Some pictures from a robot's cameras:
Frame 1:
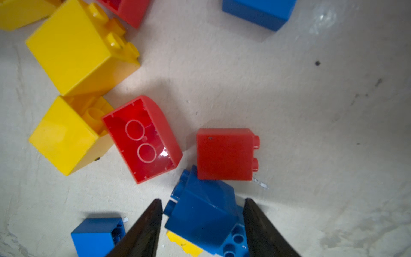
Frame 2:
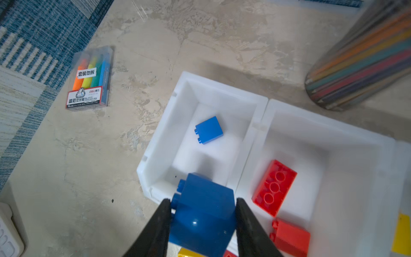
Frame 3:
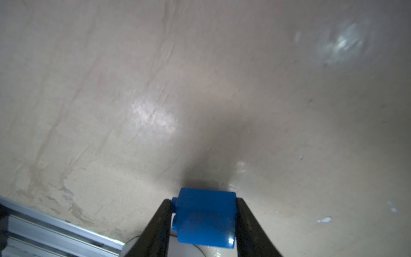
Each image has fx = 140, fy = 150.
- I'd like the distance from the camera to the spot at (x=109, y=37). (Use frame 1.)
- It's 0.078 metres away.
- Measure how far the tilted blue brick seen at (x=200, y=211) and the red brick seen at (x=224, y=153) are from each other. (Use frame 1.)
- ~0.038 metres
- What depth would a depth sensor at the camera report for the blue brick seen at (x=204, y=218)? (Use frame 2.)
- About 0.083 metres.
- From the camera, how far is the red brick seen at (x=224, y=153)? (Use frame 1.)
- 0.100 metres, roughly.
